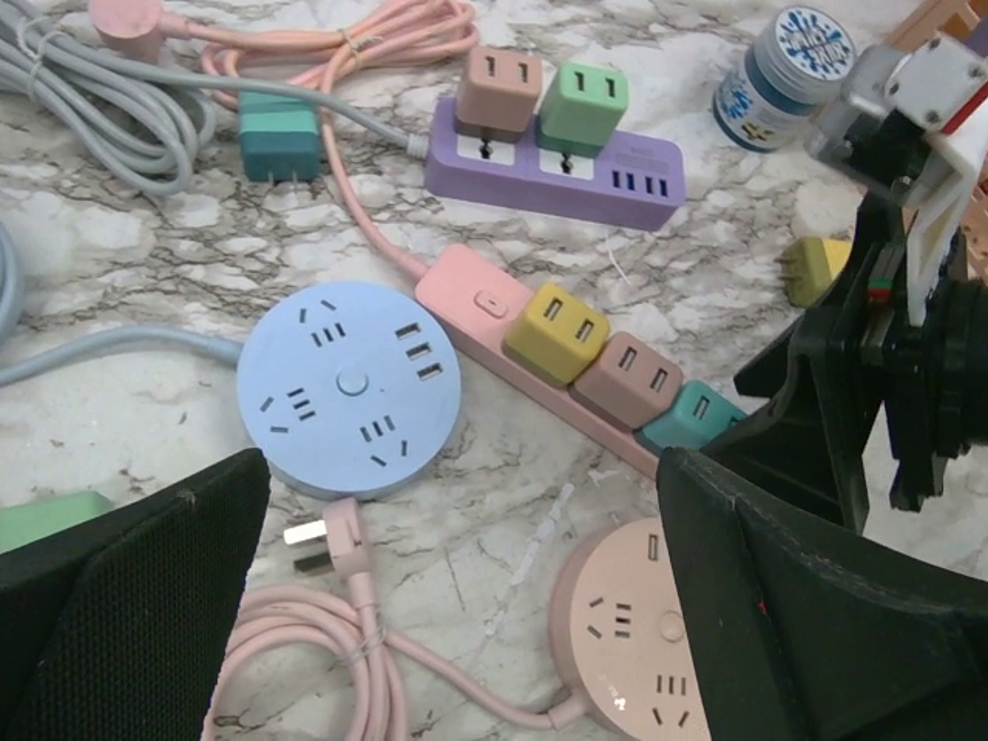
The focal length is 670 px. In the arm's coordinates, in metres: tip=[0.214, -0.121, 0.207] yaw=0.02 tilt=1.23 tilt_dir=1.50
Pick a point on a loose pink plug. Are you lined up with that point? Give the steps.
Loose pink plug: pixel (348, 541)
Going straight down, the gripper lands at: (382, 547)
Gap right in the image: about -0.018 m
Gap up in the image: about -0.001 m
Image right, in the arm's axes = (cos(yaw), sin(yaw)) = (cos(0.02), sin(0.02)) = (1.000, 0.020)
Image up, in the arm's axes = (-sin(yaw), cos(yaw)) = (-0.020, 1.000)
Move = gap right * image right + gap up * image up = -0.018 * (1.000, 0.020) + (-0.001) * (-0.020, 1.000) = (-0.018, -0.001) m
Target = tip + move = (0.214, -0.121) + (-0.018, -0.001) = (0.196, -0.122) m
Distance to move = sqrt((-0.018)^2 + (-0.001)^2) = 0.018 m
Lined up (within 0.02 m)? 0.018 < 0.02, so yes
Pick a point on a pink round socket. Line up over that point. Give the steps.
Pink round socket: pixel (622, 625)
Going straight down, the gripper lands at: (382, 547)
Gap right in the image: about 0.113 m
Gap up in the image: about -0.038 m
Image right, in the arm's axes = (cos(yaw), sin(yaw)) = (cos(0.02), sin(0.02)) = (1.000, 0.020)
Image up, in the arm's axes = (-sin(yaw), cos(yaw)) = (-0.020, 1.000)
Move = gap right * image right + gap up * image up = 0.113 * (1.000, 0.020) + (-0.038) * (-0.020, 1.000) = (0.114, -0.036) m
Target = tip + move = (0.214, -0.121) + (0.114, -0.036) = (0.328, -0.157) m
Distance to move = sqrt(0.114^2 + (-0.036)^2) = 0.120 m
Lined up to begin with (within 0.02 m)? 0.120 >= 0.02, so no
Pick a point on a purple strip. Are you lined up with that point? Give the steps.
Purple strip: pixel (553, 167)
Going straight down, the gripper lands at: (382, 547)
Gap right in the image: about 0.086 m
Gap up in the image: about 0.216 m
Image right, in the arm's axes = (cos(yaw), sin(yaw)) = (cos(0.02), sin(0.02)) = (1.000, 0.020)
Image up, in the arm's axes = (-sin(yaw), cos(yaw)) = (-0.020, 1.000)
Move = gap right * image right + gap up * image up = 0.086 * (1.000, 0.020) + 0.216 * (-0.020, 1.000) = (0.082, 0.218) m
Target = tip + move = (0.214, -0.121) + (0.082, 0.218) = (0.296, 0.097) m
Distance to move = sqrt(0.082^2 + 0.218^2) = 0.233 m
Lined up (within 0.02 m)? 0.233 >= 0.02, so no
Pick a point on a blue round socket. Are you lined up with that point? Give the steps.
Blue round socket: pixel (349, 386)
Going straight down, the gripper lands at: (382, 547)
Gap right in the image: about -0.022 m
Gap up in the image: about 0.072 m
Image right, in the arm's axes = (cos(yaw), sin(yaw)) = (cos(0.02), sin(0.02)) = (1.000, 0.020)
Image up, in the arm's axes = (-sin(yaw), cos(yaw)) = (-0.020, 1.000)
Move = gap right * image right + gap up * image up = -0.022 * (1.000, 0.020) + 0.072 * (-0.020, 1.000) = (-0.023, 0.072) m
Target = tip + move = (0.214, -0.121) + (-0.023, 0.072) = (0.191, -0.049) m
Distance to move = sqrt((-0.023)^2 + 0.072^2) = 0.076 m
Lined up (within 0.02 m)? 0.076 >= 0.02, so no
